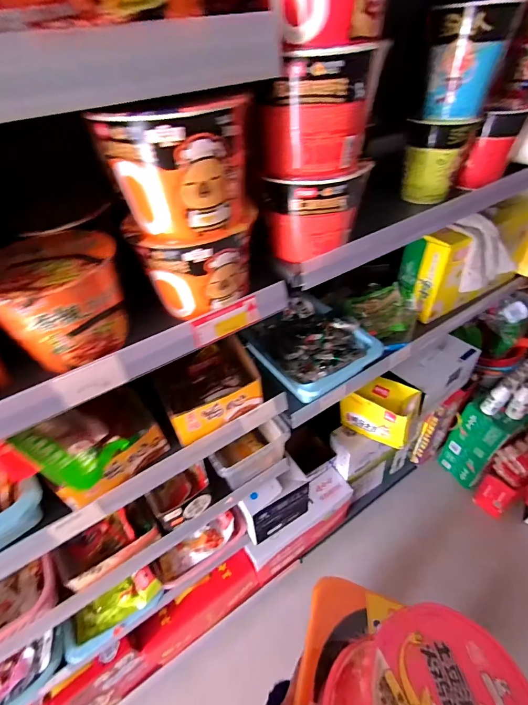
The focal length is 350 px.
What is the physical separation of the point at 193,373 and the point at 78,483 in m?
0.256

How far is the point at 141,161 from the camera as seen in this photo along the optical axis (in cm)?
29.9

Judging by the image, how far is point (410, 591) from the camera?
153.6 centimetres

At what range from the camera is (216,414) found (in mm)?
529

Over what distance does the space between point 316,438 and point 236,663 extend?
72.2 cm

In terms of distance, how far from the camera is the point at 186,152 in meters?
0.282

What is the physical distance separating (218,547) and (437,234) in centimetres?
87.4

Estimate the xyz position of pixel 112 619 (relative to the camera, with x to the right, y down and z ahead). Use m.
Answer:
(-0.310, 0.543, 0.704)

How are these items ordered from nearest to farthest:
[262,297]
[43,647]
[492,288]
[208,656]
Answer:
[262,297] < [43,647] < [492,288] < [208,656]

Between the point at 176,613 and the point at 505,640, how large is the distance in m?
1.564

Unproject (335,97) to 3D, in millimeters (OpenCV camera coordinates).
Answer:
(68, -240, 327)

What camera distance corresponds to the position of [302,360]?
0.672 meters

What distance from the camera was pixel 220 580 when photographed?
954 millimetres

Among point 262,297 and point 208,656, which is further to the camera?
point 208,656

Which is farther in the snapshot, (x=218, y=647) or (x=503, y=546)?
(x=503, y=546)

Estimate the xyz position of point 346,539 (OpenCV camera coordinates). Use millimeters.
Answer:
(382, 861, 1594)

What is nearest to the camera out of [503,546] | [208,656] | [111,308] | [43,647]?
[111,308]

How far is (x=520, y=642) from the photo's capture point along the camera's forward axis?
1.505 metres

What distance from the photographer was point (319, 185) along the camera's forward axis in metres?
0.378

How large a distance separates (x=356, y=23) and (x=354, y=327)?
49.2 cm

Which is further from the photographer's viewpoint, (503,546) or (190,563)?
(503,546)

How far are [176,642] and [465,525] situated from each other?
1.234 m

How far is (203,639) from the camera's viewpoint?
103.2 cm
